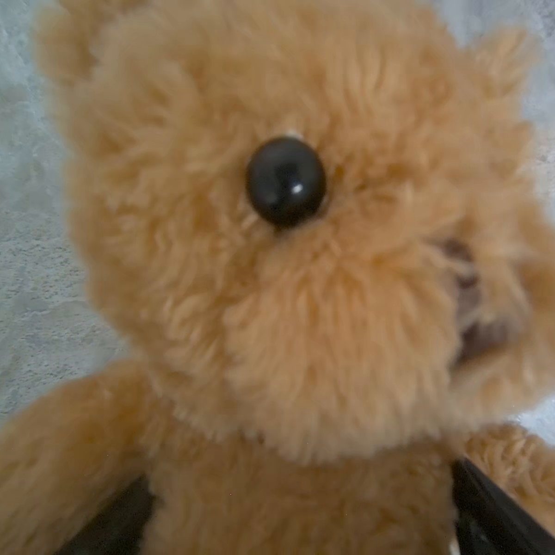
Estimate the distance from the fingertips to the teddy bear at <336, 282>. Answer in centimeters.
6.4 cm
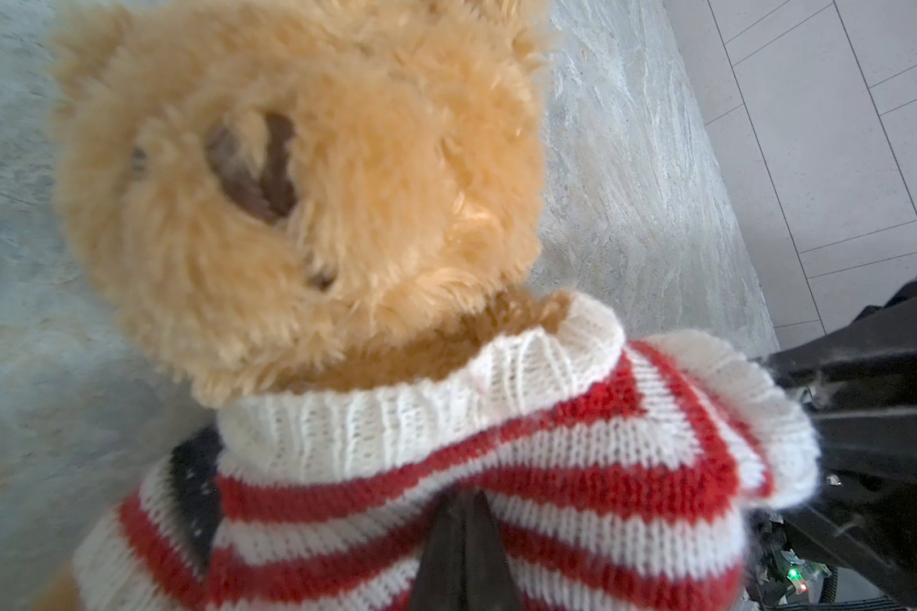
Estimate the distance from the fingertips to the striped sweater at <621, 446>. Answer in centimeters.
4.5 cm
